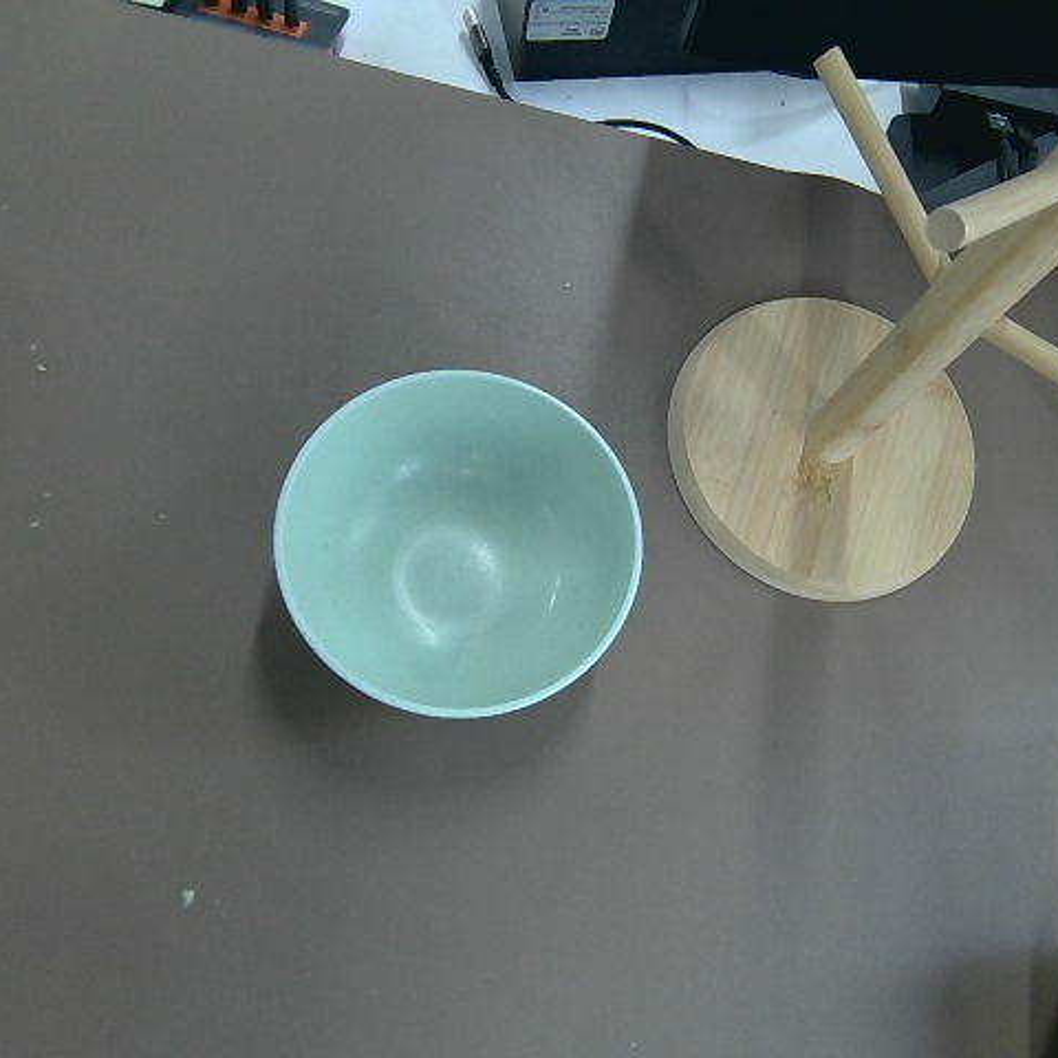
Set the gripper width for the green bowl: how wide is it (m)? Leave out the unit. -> 0.132
